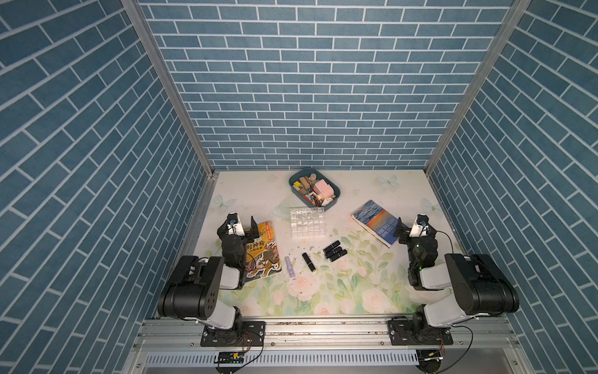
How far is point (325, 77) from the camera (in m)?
0.888
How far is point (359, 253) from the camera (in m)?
0.941
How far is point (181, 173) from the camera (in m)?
0.999
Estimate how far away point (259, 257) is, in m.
0.912
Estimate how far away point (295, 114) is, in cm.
101.6
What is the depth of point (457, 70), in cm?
87.6
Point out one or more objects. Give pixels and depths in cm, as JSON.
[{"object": "black lipstick gold band", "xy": [312, 266], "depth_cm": 89.1}, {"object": "pink compact in bin", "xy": [321, 187], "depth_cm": 106.8}, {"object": "teal plastic storage bin", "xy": [311, 186], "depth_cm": 111.9}, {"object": "white vented cable duct", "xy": [183, 359], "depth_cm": 71.0}, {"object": "aluminium rail frame", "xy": [275, 335], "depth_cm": 76.3}]
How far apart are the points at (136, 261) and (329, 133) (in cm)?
89.4
